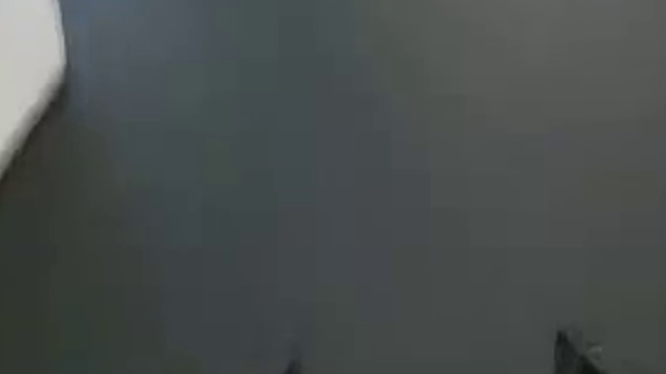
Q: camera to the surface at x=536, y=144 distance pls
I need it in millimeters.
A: 178 millimeters
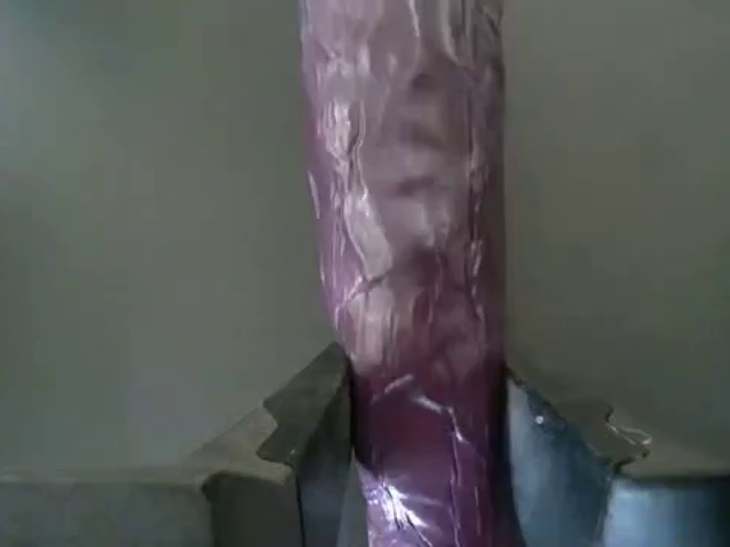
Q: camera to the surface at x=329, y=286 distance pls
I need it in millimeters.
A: 95 millimeters
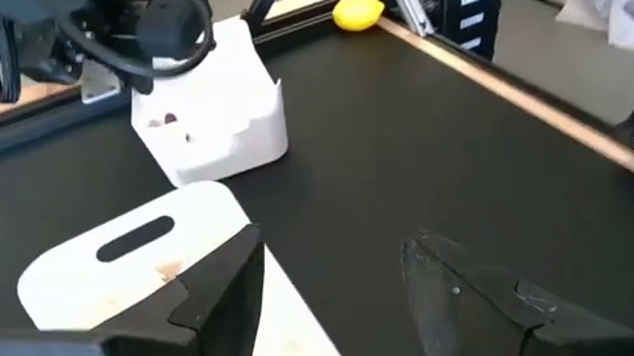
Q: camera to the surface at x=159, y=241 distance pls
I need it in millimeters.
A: 295 millimeters
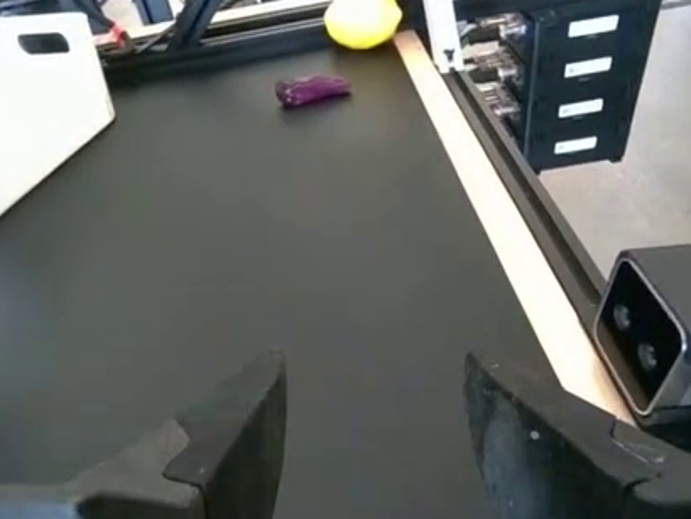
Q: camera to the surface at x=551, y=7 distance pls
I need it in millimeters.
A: 525 millimeters
